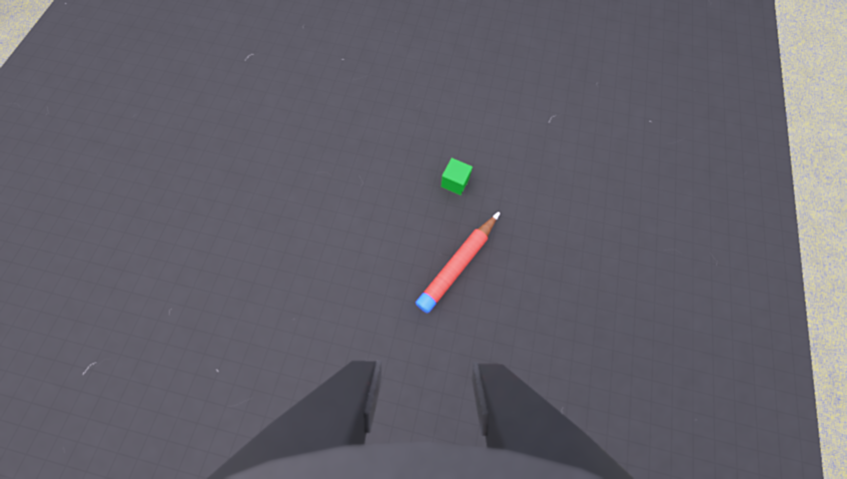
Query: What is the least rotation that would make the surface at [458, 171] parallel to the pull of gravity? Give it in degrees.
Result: 90
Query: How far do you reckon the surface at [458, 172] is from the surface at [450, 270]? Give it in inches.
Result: 3.9
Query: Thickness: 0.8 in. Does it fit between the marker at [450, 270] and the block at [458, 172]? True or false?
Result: true
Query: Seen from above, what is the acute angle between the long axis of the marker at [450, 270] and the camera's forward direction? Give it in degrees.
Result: 36
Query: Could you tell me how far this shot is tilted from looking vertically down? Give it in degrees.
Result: 20
